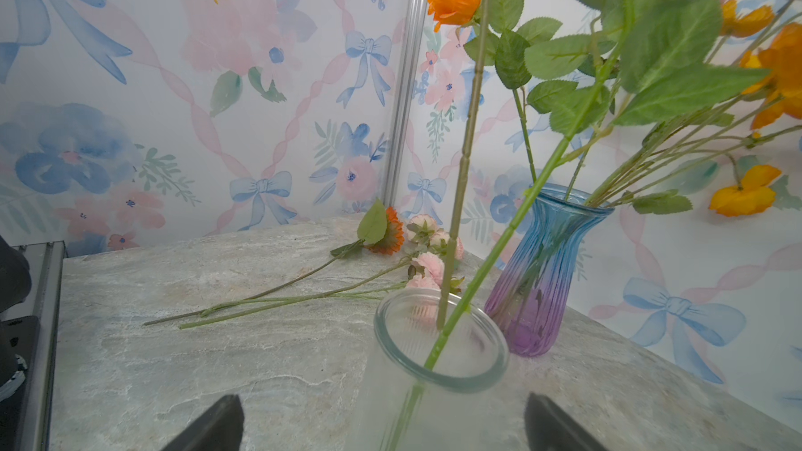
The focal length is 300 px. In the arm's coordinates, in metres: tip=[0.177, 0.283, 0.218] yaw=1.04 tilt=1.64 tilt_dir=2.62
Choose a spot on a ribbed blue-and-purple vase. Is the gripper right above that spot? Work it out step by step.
Ribbed blue-and-purple vase: pixel (535, 279)
Spot straight below the gripper: below the picture
Error right in the picture ≈ 0.230 m
Error up in the picture ≈ 0.296 m
Picture right, in the arm's axes = (cos(yaw), sin(yaw)) = (cos(1.04), sin(1.04)) = (0.506, 0.862)
Picture up, in the arm's axes = (-sin(yaw), cos(yaw)) = (-0.862, 0.506)
Move = error right × picture right + error up × picture up = 0.230 × (0.506, 0.862) + 0.296 × (-0.862, 0.506) = (-0.139, 0.348) m
Goal = tip + move = (0.177, 0.283) + (-0.139, 0.348) = (0.038, 0.631) m
Length of the move = √((-0.139)² + 0.348²) = 0.375 m
Lined up (within 0.02 m)? 0.375 ≥ 0.02, so no
